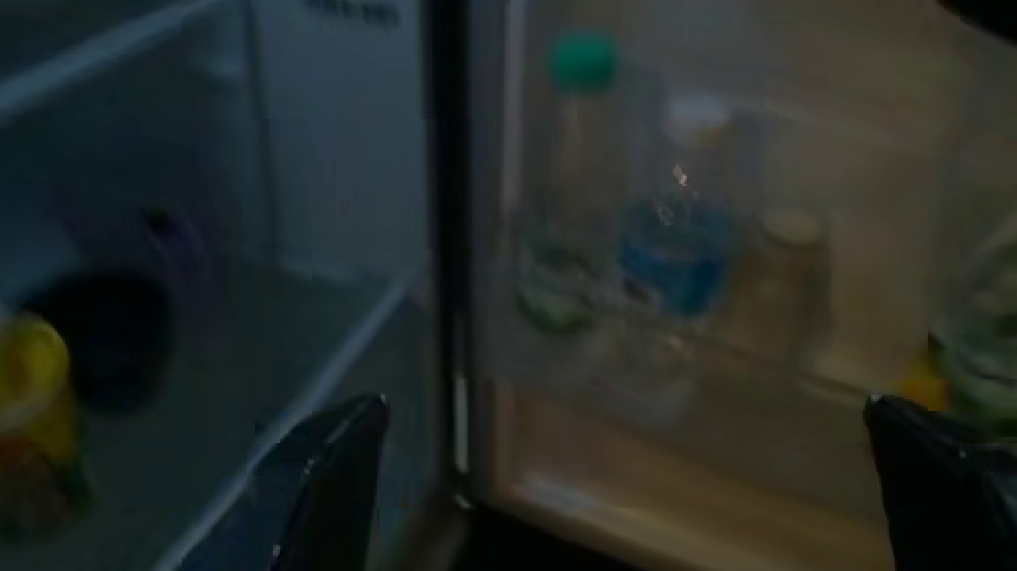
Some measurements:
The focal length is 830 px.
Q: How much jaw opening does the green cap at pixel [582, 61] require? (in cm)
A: 3.1 centimeters.
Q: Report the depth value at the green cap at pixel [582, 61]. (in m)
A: 0.388 meters.
